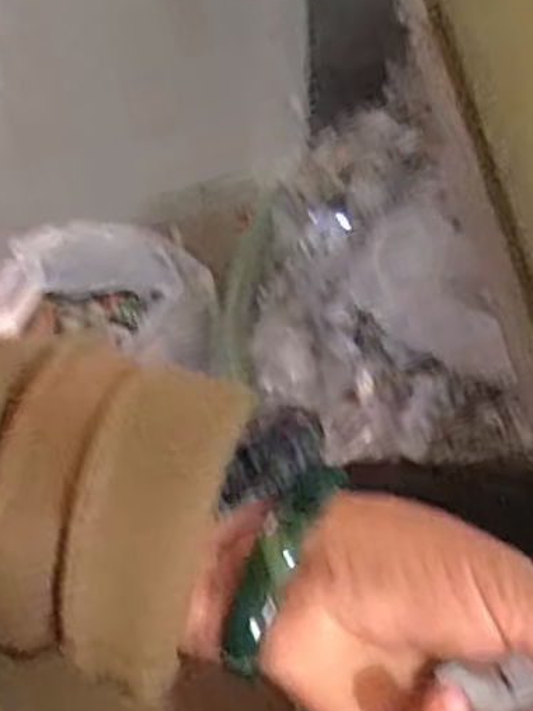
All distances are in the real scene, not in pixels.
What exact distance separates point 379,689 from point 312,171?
67.0cm

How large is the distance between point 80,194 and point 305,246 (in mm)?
623

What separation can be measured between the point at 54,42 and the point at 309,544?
3.884 ft

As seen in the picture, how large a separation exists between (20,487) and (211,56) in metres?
1.117

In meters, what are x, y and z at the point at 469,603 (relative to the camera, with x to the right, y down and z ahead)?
(0.053, 0.065, 0.251)

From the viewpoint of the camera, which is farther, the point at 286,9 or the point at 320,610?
the point at 286,9

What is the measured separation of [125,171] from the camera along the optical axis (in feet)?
4.554

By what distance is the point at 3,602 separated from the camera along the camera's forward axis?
28.0 cm

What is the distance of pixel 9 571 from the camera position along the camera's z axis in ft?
0.906

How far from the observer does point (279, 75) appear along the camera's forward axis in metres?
1.308

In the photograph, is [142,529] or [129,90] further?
[129,90]

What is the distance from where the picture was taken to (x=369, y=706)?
27.4 cm

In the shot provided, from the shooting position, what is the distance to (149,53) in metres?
1.327

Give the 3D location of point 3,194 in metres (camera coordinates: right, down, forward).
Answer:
(-0.350, -0.211, 1.385)

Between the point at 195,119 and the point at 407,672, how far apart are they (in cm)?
115.4

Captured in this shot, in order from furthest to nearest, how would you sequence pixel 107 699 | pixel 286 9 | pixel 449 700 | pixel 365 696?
pixel 286 9 → pixel 107 699 → pixel 365 696 → pixel 449 700

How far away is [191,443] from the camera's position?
28.4 cm

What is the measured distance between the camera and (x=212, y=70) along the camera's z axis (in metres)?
1.321

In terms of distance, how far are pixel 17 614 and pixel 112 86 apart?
45.52 inches

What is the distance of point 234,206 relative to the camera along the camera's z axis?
1203mm

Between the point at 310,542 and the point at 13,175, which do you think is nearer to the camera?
the point at 310,542

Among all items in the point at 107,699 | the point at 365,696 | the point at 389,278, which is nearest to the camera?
the point at 365,696

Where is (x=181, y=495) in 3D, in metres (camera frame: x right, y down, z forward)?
(-0.024, 0.040, 0.277)
